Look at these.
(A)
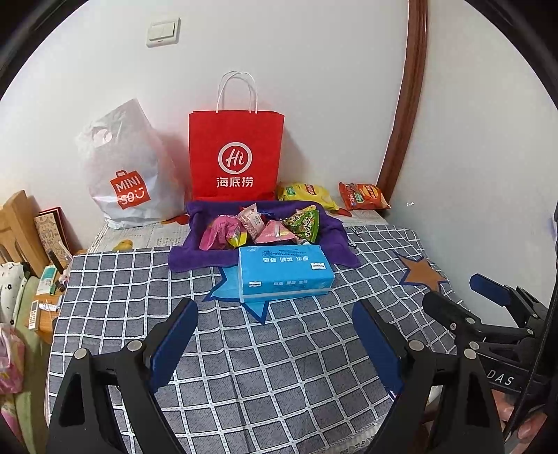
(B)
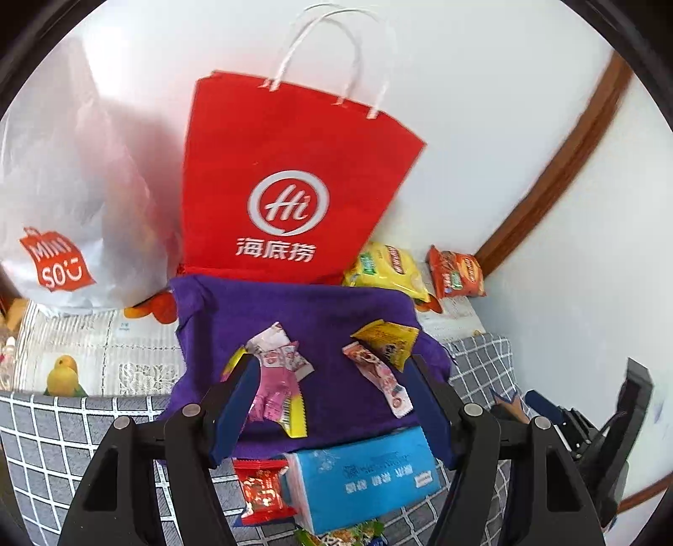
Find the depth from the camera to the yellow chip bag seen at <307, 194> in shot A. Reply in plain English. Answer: About 63.8 cm from the camera.
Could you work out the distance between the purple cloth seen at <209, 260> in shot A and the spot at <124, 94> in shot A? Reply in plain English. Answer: Best guess: 52.1 cm.
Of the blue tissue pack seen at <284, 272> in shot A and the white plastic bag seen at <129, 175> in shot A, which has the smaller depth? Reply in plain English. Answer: That would be the blue tissue pack.
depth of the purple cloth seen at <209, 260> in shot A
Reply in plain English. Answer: Roughly 39.4 cm.
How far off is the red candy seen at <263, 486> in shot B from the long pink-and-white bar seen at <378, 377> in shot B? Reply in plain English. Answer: approx 19.7 cm
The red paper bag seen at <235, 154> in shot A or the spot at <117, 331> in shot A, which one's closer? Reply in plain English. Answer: It looks like the spot at <117, 331> in shot A is nearer.
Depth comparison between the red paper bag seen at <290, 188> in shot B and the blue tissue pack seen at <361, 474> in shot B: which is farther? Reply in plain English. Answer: The red paper bag is deeper.
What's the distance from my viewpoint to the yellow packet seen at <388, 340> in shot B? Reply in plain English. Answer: It's roughly 34.9 cm from the lens.
